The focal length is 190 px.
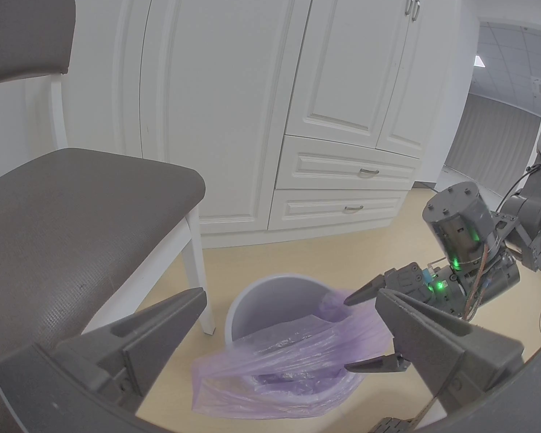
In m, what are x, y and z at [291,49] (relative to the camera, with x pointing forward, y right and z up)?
(0.382, 0.045, 0.438)

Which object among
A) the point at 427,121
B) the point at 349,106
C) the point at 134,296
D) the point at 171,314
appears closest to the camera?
the point at 171,314

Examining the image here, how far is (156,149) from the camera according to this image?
0.449 metres

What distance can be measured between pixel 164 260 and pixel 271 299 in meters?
0.242

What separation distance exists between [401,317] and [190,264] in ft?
0.977

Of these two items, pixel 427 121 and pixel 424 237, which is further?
pixel 424 237

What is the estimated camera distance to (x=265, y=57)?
38.4 centimetres

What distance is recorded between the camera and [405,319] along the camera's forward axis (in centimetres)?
6.1

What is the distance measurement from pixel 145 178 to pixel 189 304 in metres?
0.182

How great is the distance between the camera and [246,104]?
0.448 m

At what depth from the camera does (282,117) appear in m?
0.494

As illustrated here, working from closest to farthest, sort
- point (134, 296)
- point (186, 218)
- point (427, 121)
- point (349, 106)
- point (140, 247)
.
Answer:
1. point (140, 247)
2. point (134, 296)
3. point (186, 218)
4. point (349, 106)
5. point (427, 121)

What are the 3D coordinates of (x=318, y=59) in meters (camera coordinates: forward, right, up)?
(0.411, 0.127, 0.440)

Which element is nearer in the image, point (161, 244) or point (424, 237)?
point (161, 244)

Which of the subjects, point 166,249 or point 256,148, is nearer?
point 166,249

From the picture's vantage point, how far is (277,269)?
2.261 ft

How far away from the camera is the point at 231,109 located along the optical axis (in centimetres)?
44.6

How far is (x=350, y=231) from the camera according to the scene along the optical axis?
0.916 metres

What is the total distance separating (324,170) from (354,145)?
15.0cm

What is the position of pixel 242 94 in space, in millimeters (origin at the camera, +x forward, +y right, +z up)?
(430, -78, 314)

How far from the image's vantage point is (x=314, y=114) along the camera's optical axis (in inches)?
20.26

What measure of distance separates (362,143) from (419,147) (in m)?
0.403

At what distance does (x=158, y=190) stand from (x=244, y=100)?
0.382m
